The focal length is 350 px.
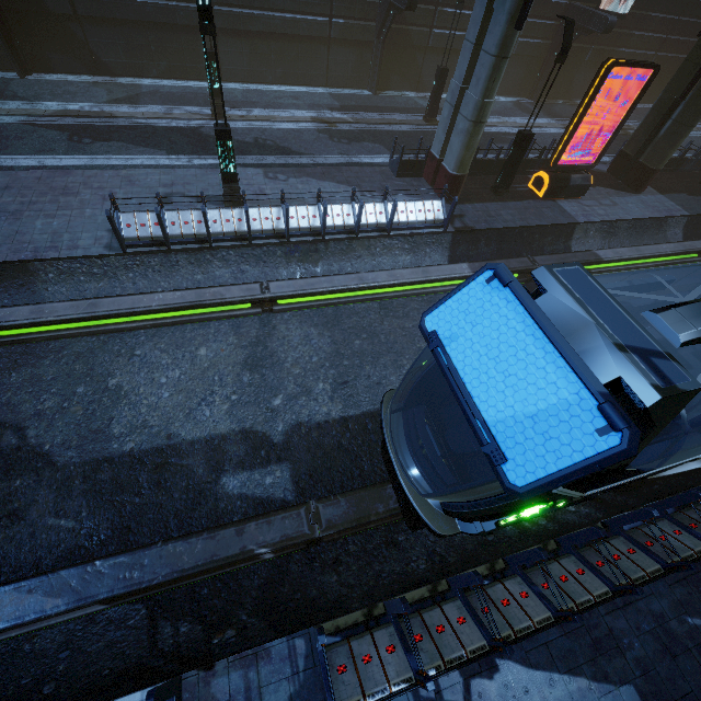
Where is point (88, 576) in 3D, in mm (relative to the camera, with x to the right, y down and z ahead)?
(-4453, 3839, 5949)

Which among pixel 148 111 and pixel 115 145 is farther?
pixel 148 111

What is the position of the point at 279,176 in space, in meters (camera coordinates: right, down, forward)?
(-2.84, -6.97, 14.07)

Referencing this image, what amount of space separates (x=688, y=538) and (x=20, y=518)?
1295 centimetres

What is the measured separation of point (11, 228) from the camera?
34.0 ft

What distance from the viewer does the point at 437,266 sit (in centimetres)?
1237

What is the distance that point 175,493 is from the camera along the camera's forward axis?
24.8ft

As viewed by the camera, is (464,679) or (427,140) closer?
(464,679)

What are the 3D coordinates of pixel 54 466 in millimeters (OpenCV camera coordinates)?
(-6422, 2505, 7598)

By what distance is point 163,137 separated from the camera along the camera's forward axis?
48.8 feet

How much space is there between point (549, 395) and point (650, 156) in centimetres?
1989

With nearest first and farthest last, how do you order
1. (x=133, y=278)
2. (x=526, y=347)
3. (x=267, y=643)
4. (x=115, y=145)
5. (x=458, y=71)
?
(x=526, y=347)
(x=267, y=643)
(x=133, y=278)
(x=458, y=71)
(x=115, y=145)

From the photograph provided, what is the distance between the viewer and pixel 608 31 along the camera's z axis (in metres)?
19.6

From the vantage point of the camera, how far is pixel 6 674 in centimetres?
549

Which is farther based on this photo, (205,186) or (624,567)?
(205,186)

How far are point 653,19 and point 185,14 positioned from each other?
29.2 metres

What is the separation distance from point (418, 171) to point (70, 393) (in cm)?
1493

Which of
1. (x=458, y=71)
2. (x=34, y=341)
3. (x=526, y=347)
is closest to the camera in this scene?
(x=526, y=347)

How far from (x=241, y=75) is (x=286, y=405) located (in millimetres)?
20283

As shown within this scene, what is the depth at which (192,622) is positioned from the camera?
6078 mm

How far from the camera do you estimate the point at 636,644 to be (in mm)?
6027

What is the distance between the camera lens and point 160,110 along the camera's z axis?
16.4 m

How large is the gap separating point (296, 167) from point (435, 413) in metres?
12.6
